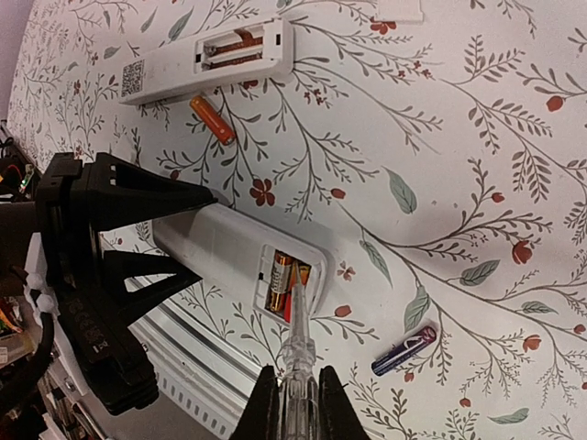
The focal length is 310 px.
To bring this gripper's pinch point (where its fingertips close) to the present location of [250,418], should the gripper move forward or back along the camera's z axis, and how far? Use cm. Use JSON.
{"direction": "back", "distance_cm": 3.1}

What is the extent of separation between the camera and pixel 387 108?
153mm

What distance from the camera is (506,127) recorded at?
0.13 m

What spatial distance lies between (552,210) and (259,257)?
162mm

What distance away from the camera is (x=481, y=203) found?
14.0cm

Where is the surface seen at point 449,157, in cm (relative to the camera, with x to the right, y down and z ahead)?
(7.8, -3.1, 14.3)

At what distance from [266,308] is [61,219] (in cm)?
12.6

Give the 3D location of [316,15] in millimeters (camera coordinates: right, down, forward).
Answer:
(13, -120, 159)

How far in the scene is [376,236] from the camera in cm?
16.6

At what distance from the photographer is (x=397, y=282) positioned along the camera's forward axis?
165 mm

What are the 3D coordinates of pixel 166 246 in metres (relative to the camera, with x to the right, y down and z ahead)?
(-0.092, 0.020, 0.211)

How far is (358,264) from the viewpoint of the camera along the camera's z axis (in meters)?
0.17

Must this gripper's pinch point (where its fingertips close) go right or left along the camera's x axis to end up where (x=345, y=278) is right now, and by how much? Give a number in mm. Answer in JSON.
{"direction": "right", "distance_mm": 28}

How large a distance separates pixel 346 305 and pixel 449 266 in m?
0.07

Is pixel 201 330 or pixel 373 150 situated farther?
pixel 201 330

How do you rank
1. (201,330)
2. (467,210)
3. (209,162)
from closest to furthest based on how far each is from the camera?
1. (467,210)
2. (209,162)
3. (201,330)

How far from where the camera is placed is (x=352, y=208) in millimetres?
170

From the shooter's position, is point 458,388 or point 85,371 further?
point 458,388

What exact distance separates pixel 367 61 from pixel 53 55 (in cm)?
42.9

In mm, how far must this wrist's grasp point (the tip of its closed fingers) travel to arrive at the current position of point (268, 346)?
125

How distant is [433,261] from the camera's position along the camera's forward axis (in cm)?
15.5

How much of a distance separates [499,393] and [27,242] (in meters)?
0.28

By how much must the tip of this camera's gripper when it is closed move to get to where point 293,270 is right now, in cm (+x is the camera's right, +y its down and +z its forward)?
(-0.2, -2.4, 7.3)

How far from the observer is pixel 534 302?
5.20 inches

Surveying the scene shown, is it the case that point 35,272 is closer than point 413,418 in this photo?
Yes

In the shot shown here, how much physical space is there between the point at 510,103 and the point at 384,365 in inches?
6.28

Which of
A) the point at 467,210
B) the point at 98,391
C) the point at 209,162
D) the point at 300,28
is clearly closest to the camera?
the point at 98,391
